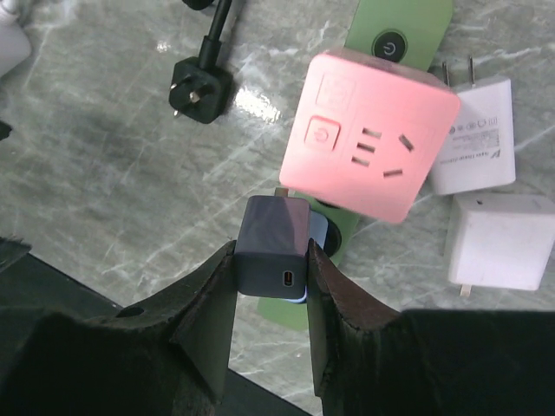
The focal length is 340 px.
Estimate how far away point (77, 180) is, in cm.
30.4
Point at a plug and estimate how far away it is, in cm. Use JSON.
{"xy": [270, 264], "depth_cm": 12.6}
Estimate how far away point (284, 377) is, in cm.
35.6
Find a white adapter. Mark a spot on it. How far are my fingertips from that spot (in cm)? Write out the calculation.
Where the fingertips would meet: pixel (271, 248), depth ≈ 14.9 cm
White adapter: pixel (501, 233), depth ≈ 20.4 cm
Forward = object depth - fingertip depth = 20.4 - 14.9 = 5.5 cm
Right of the fingertips ≈ 13.7 cm
Down from the fingertips ≈ -0.2 cm
Straight-line distance = √(forward² + right² + down²) = √(5.5² + 13.7² + (-0.2)²) = 14.8 cm
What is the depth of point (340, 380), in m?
0.062
